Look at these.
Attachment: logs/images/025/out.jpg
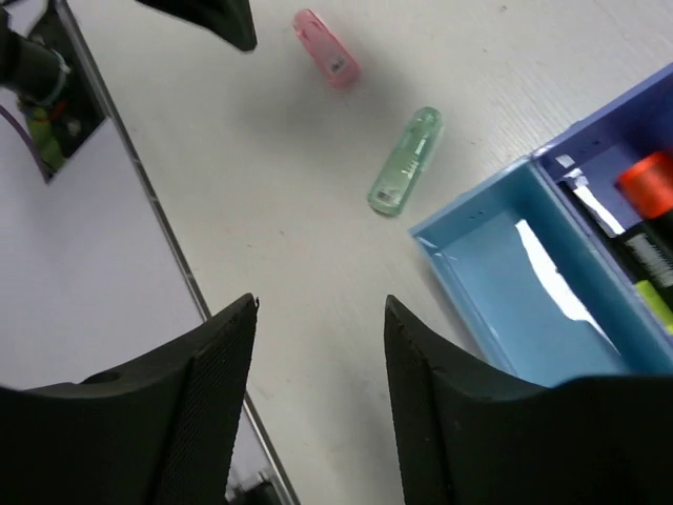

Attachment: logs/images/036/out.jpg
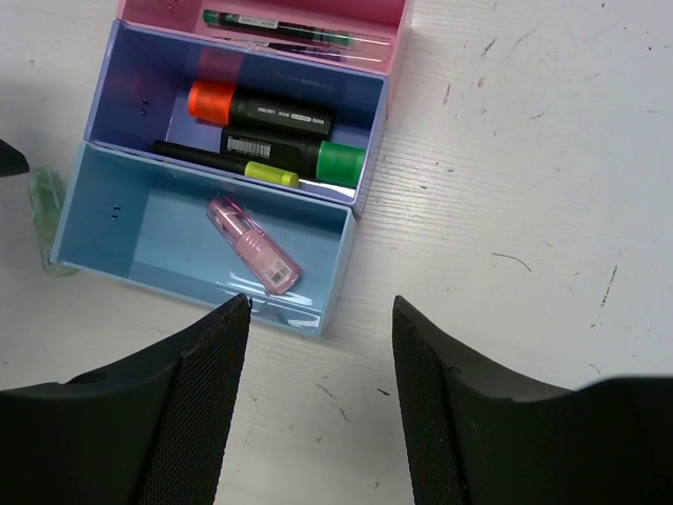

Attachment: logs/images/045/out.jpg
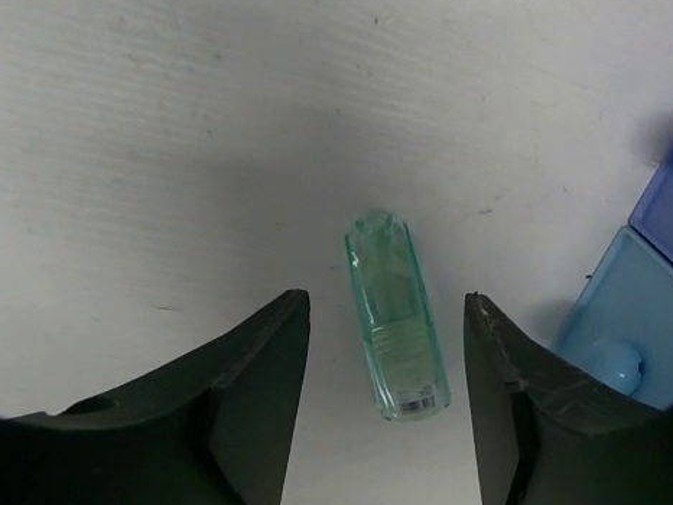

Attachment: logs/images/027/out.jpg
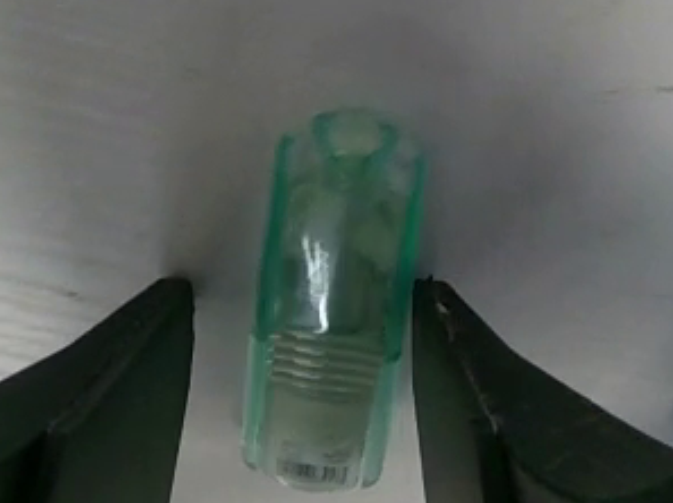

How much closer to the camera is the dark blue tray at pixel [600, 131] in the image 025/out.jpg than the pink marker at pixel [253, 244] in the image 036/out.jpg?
6.8 centimetres
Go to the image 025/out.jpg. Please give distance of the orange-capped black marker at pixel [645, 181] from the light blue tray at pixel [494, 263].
9.7 centimetres
